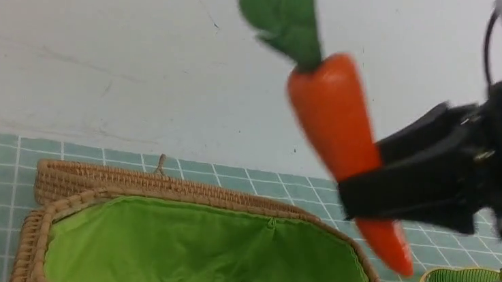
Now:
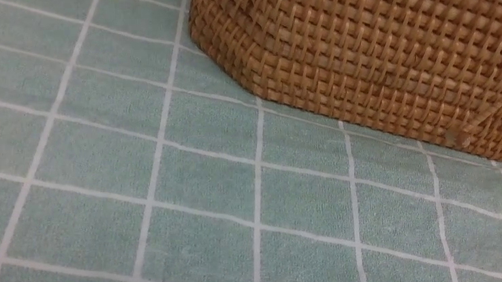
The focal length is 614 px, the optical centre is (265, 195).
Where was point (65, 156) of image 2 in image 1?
out of view
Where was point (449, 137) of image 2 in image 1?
out of view
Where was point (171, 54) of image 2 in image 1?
out of view
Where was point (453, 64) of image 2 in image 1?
out of view
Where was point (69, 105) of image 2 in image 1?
out of view
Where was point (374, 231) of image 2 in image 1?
out of view
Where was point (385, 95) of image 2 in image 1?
out of view
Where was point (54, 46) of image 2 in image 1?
out of view
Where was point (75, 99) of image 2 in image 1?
out of view
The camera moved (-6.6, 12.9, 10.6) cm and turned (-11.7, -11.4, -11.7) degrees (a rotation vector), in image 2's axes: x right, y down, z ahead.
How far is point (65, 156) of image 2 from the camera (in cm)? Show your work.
Match in image 1: out of view, so can't triangulate
Estimated depth ≈ 26.7 cm
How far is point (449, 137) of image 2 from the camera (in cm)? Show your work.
Match in image 1: out of view, so can't triangulate
Estimated depth ≈ 35.2 cm
